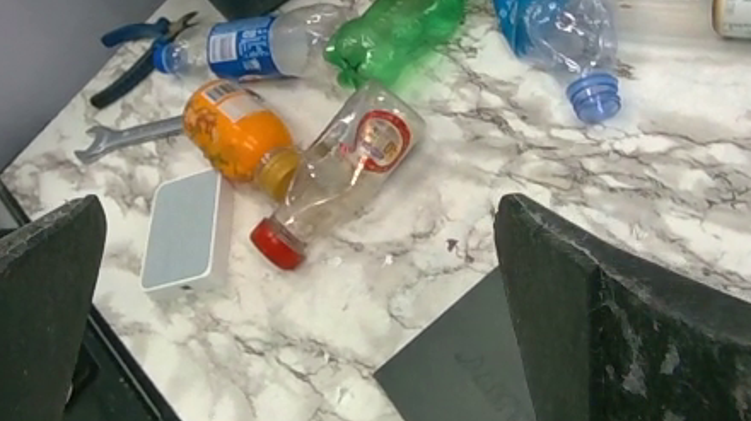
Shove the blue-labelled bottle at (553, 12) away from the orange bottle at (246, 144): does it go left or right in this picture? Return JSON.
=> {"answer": "right"}
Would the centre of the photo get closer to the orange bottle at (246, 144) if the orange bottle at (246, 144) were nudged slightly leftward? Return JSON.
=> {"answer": "no"}
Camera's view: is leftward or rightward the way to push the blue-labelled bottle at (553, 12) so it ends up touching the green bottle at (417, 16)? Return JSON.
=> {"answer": "leftward"}
